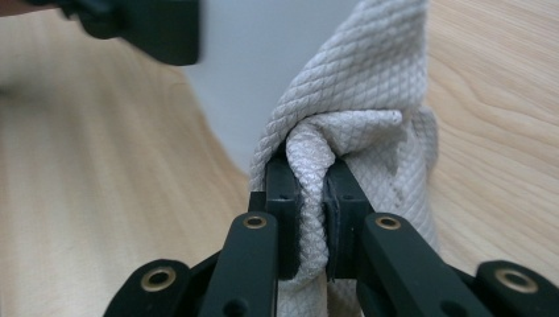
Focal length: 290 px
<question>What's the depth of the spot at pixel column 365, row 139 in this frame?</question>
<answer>Roughly 8.9 cm.</answer>
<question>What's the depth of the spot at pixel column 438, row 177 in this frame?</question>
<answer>Roughly 13.2 cm.</answer>
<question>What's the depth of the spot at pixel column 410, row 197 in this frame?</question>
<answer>Roughly 9.8 cm.</answer>
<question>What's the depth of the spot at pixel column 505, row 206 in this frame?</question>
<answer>Roughly 12.0 cm.</answer>
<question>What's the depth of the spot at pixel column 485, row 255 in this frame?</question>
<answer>Roughly 11.1 cm.</answer>
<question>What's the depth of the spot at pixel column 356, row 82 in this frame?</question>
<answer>Roughly 8.2 cm.</answer>
